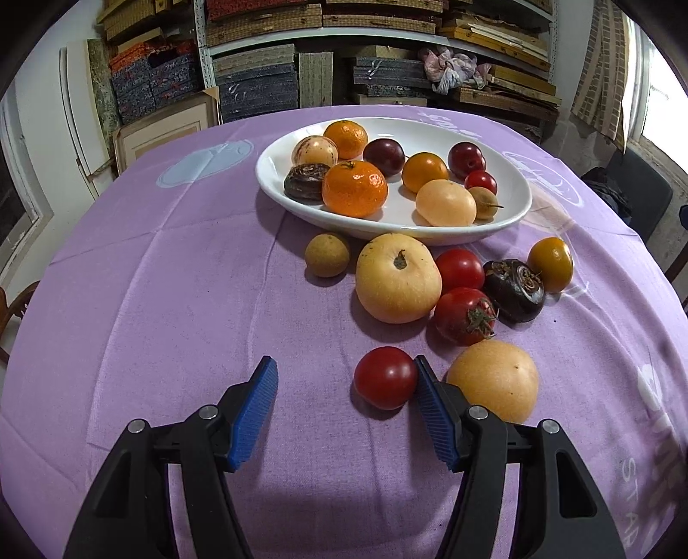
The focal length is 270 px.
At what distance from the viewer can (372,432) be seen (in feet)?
0.350

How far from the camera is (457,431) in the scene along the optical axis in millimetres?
68

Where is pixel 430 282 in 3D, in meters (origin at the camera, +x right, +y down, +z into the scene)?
(0.040, -0.005, 0.121)

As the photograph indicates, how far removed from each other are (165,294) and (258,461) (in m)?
0.134

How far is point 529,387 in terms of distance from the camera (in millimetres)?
85

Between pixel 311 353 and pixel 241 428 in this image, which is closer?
pixel 241 428

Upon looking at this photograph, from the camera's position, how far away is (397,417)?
11.1 centimetres

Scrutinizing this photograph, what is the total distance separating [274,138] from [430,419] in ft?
1.377

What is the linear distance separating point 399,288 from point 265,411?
0.262ft

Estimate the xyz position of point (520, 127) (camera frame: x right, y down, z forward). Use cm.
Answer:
(99.1, -93.6, 103.6)

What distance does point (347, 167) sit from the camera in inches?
6.48

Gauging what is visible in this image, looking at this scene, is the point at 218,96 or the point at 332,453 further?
the point at 218,96

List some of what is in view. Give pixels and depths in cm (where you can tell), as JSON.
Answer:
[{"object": "orange-yellow fruit", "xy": [551, 265], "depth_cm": 13.5}, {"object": "dark chair", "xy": [637, 198]}, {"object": "yellow apple", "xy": [398, 284], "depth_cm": 11.9}, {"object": "pale round fruit", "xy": [495, 381], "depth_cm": 8.9}, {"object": "dark knobbly fruit", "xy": [514, 290], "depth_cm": 12.8}, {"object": "white plate", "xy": [508, 215]}]

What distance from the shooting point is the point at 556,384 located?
0.111 meters

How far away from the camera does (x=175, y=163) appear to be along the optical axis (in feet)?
1.125

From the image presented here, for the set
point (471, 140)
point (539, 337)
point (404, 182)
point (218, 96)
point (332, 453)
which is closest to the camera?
point (332, 453)

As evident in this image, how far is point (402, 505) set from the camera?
84mm

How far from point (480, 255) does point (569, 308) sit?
8.5 cm
